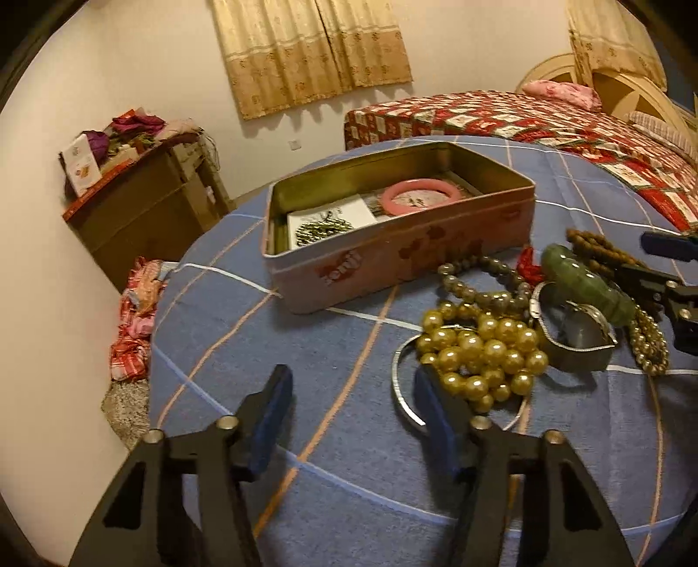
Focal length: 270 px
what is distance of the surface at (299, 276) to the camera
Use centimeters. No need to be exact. 16 centimeters
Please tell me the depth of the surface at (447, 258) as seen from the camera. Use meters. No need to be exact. 0.17 meters
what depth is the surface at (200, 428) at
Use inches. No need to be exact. 5 inches
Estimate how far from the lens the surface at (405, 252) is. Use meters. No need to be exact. 0.16 meters
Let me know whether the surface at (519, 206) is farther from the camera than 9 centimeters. yes
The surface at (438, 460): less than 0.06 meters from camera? no
